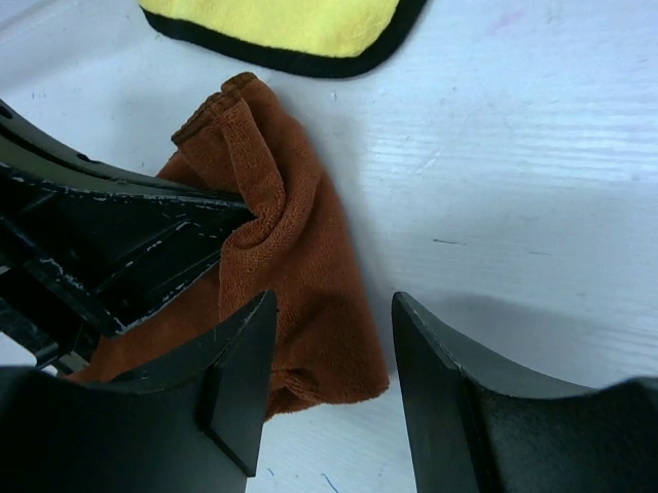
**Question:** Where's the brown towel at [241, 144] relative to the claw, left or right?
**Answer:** Left

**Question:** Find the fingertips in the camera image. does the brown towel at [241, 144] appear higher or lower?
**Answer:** Higher

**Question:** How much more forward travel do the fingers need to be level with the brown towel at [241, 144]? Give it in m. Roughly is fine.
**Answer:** 0.05 m

